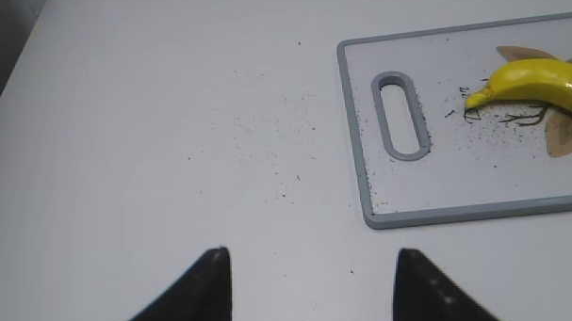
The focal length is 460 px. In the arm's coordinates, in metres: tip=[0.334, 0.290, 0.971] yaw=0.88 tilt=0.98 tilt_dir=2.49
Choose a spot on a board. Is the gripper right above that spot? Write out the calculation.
Board: pixel (424, 185)
Going straight down, the gripper lands: below the image
Gap right in the image ≈ 0.084 m
Gap up in the image ≈ 0.162 m
Image right, in the arm's axes = (cos(yaw), sin(yaw)) = (cos(0.88), sin(0.88)) = (0.637, 0.771)
Image up, in the arm's axes = (-sin(yaw), cos(yaw)) = (-0.771, 0.637)
Move = gap right × image right + gap up × image up = 0.084 × (0.637, 0.771) + 0.162 × (-0.771, 0.637) = (-0.071, 0.168) m
Target = tip + move = (0.334, 0.290) + (-0.071, 0.168) = (0.263, 0.458) m
Distance to move = √((-0.071)² + 0.168²) = 0.182 m
Lined up (within 0.02 m)? 0.182 ≥ 0.02, so no
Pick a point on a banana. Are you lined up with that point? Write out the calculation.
Banana: pixel (551, 86)
Going straight down, the gripper lands: below the image
Gap right in the image ≈ 0.197 m
Gap up in the image ≈ 0.242 m
Image right, in the arm's axes = (cos(yaw), sin(yaw)) = (cos(0.88), sin(0.88)) = (0.637, 0.771)
Image up, in the arm's axes = (-sin(yaw), cos(yaw)) = (-0.771, 0.637)
Move = gap right × image right + gap up × image up = 0.197 × (0.637, 0.771) + 0.242 × (-0.771, 0.637) = (-0.061, 0.306) m
Target = tip + move = (0.334, 0.290) + (-0.061, 0.306) = (0.273, 0.596) m
Distance to move = √((-0.061)² + 0.306²) = 0.312 m
Lined up (within 0.02 m)? 0.312 ≥ 0.02, so no
